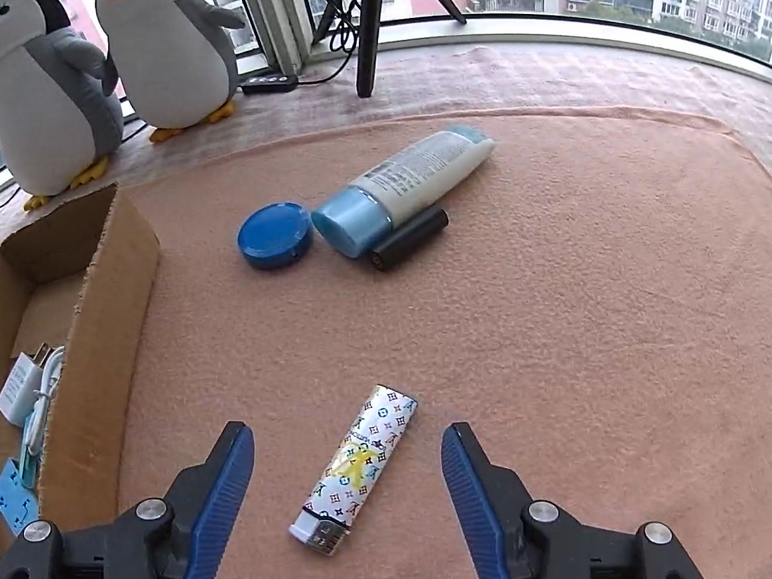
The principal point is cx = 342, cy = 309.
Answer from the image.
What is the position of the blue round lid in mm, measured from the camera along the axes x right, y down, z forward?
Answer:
(-43, -55, 247)
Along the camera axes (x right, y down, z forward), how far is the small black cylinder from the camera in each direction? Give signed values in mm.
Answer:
(49, -60, 229)
